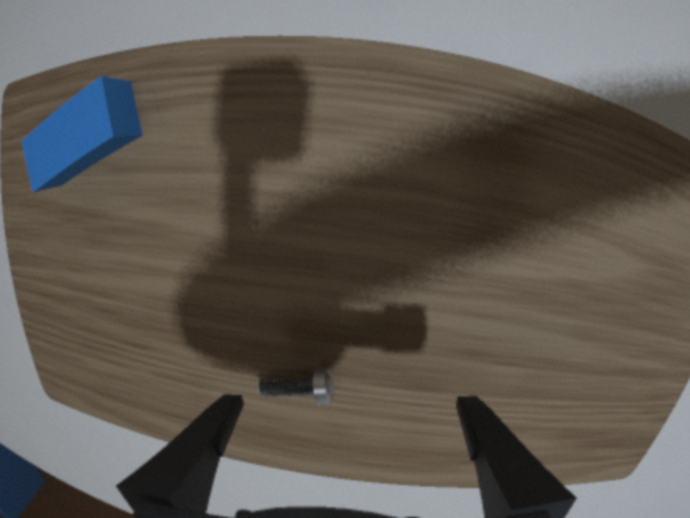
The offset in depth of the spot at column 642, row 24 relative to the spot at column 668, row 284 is -35 mm.
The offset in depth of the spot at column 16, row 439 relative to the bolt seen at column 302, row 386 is 93 mm.
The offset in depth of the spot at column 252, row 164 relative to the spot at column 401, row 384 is -24 mm.
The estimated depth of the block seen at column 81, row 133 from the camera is 137 mm.
